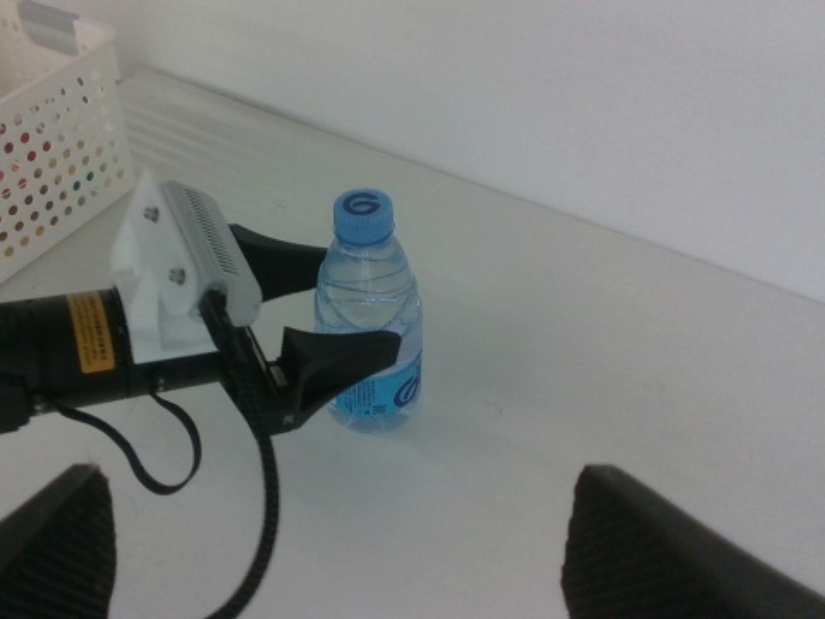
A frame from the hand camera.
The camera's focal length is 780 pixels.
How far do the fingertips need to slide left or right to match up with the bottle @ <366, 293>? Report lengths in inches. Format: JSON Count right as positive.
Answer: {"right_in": 1.1}
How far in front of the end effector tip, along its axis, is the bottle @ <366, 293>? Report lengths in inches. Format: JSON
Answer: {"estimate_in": 11.9}
